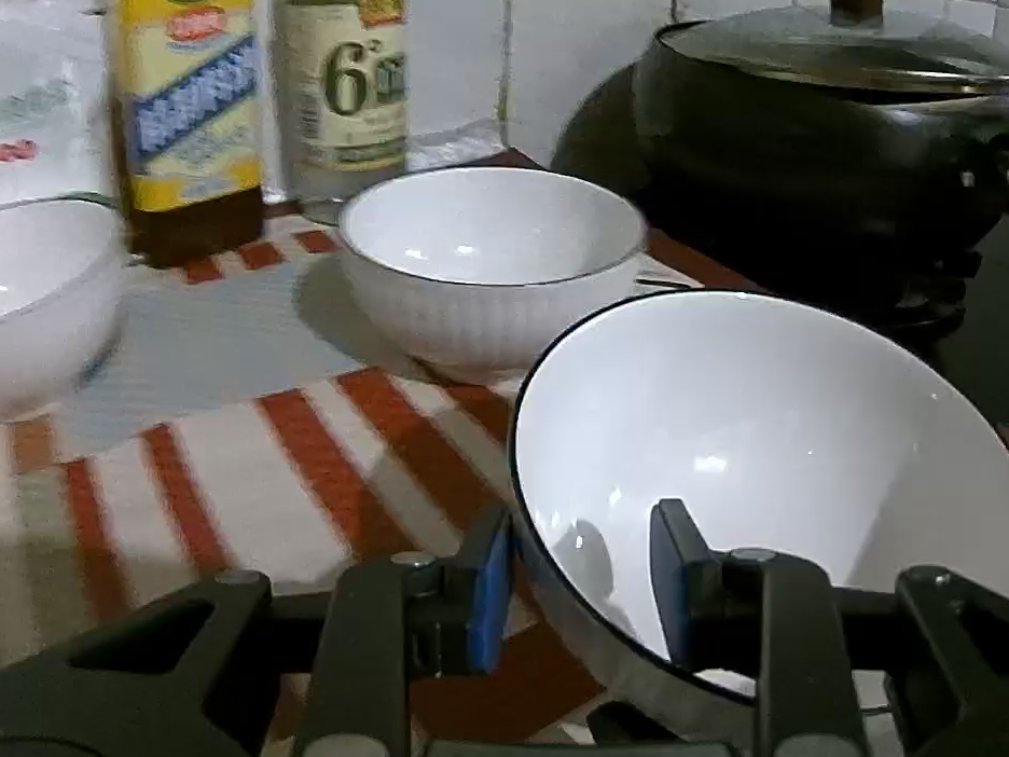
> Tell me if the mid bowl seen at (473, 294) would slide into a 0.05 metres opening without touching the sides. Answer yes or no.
No
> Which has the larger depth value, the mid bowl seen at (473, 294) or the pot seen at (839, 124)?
The pot
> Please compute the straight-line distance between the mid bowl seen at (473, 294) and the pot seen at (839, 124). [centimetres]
23.7 centimetres
